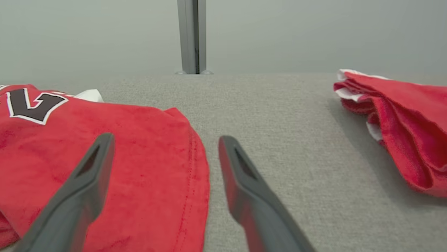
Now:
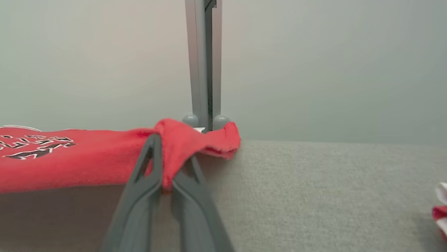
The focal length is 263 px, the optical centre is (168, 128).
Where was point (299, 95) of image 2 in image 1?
[271, 51]
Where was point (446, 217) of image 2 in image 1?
[341, 88]
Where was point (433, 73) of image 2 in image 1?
[380, 28]
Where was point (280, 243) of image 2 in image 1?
[239, 113]
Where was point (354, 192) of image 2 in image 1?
[292, 91]
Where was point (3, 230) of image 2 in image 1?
hidden
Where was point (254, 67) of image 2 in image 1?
[234, 27]
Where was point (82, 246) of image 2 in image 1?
hidden
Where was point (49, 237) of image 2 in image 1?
hidden
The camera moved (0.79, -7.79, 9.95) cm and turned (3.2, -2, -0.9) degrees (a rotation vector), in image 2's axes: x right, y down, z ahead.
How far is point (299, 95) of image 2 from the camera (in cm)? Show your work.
Same point in image 1: (271, 51)
Lens distortion: small
Corrected for the turn = (271, 51) rotated by (-3.2, 2, 0.9) degrees = (281, 67)
Shift in y = 67 - 95 = -28 px
Pixels from centre = 67 - 128 = -61 px
Depth = (focal length · move down - pixels from centre · move ahead) / shift = (263 · (-7.79) - (-61) · 9.95) / (-28) = (-2048.77 - (-606.95)) / (-28) = -1441.82 / (-28) = 51.5 cm
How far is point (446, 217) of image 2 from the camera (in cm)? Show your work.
Same point in image 1: (341, 88)
Lens distortion: too large to triangulate
Depth ≈ 15.5 cm
